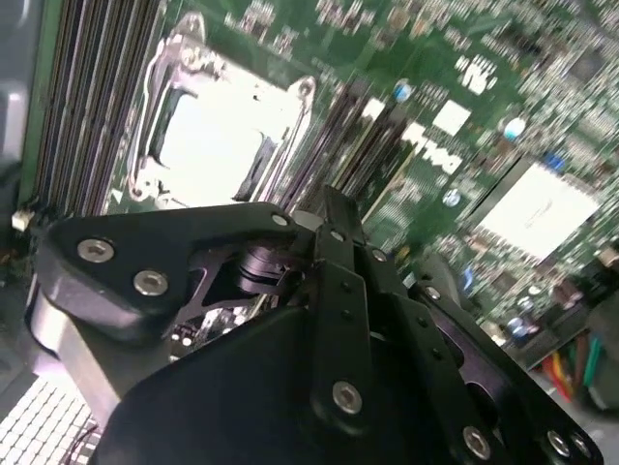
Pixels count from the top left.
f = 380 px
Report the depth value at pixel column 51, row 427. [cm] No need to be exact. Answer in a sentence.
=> The range from the camera to pixel column 51, row 427 is 21 cm.
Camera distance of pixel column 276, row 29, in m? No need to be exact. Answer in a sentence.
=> The distance between the lens and pixel column 276, row 29 is 0.17 m.
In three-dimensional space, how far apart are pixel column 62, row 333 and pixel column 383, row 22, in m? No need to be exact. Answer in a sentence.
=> Measured in 3D, the distance from pixel column 62, row 333 to pixel column 383, row 22 is 0.16 m.
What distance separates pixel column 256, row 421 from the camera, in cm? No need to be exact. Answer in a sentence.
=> Seen from the camera, pixel column 256, row 421 lies at a depth of 6 cm.
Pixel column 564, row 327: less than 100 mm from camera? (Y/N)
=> N
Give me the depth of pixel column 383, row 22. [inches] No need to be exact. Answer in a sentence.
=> Measured from the camera, pixel column 383, row 22 is 6 in away.
